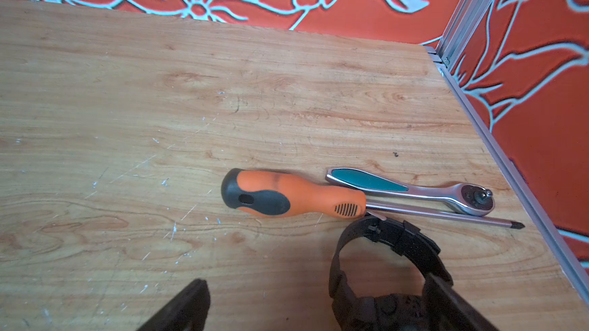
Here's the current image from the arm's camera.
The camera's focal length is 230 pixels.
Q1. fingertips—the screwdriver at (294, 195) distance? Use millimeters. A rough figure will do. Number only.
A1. 78

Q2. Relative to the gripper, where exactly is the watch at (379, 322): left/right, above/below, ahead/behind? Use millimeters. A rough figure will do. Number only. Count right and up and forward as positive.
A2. 29, -24, 2

